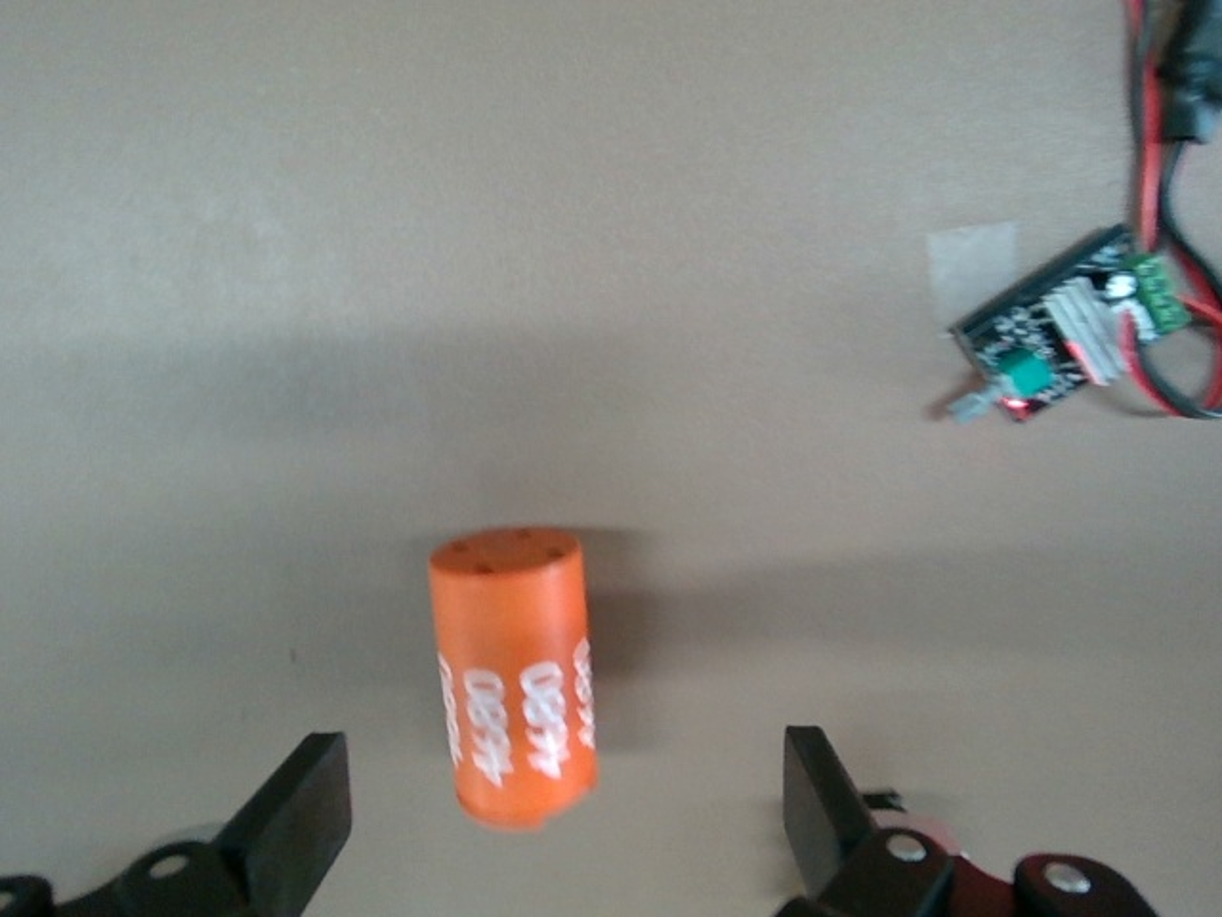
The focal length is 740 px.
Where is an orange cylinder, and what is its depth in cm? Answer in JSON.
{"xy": [510, 625], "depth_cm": 20.6}
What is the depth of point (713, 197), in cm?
21.2
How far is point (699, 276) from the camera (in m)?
0.22
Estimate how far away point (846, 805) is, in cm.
11.8
